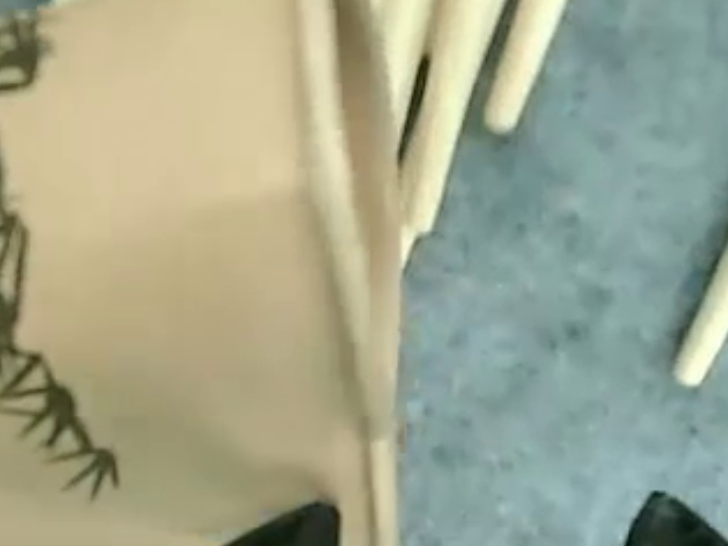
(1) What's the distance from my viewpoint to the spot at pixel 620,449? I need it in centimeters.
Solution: 16.2 cm
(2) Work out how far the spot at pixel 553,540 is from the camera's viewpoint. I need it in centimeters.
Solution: 17.1 cm
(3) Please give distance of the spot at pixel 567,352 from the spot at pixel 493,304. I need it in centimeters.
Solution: 1.4 cm
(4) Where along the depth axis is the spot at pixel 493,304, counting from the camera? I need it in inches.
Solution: 5.9 in
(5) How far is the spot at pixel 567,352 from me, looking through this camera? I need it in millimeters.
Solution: 154 mm
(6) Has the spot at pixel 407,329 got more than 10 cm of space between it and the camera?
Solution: yes
